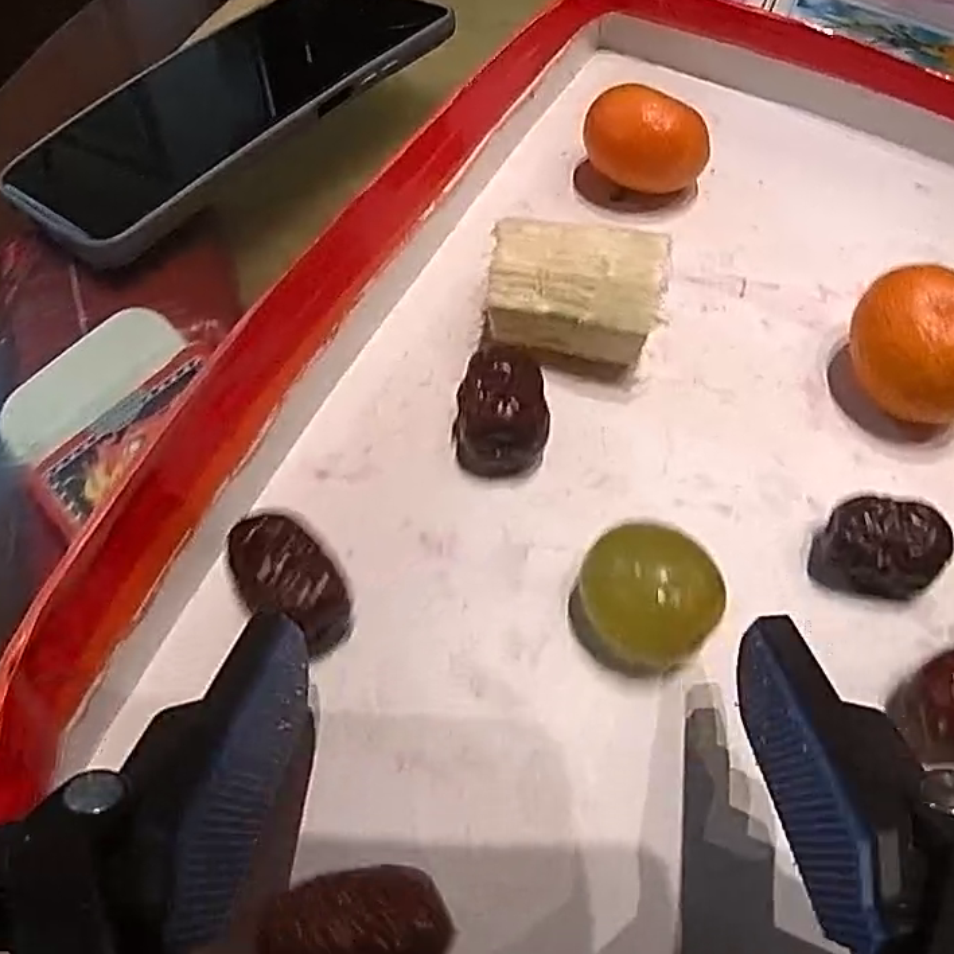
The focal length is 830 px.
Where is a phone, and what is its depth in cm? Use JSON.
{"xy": [230, 121], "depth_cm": 23.8}
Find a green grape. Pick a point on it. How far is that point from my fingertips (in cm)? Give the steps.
Where the fingertips would meet: pixel (520, 624), depth ≈ 13.1 cm
Green grape: pixel (650, 592), depth ≈ 13.3 cm
Ahead = object depth - fingertip depth = 13.3 - 13.1 = 0.2 cm
Right of the fingertips ≈ 2.1 cm
Down from the fingertips ≈ -0.5 cm
Distance = sqrt(ahead^2 + right^2 + down^2) = sqrt(0.2^2 + 2.1^2 + (-0.5)^2) = 2.2 cm
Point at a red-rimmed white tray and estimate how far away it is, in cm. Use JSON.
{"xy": [856, 74], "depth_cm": 24.4}
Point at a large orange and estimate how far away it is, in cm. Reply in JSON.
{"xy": [926, 343], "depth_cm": 15.8}
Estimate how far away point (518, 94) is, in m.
0.229
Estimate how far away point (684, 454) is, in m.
0.172
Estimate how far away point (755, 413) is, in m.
0.179
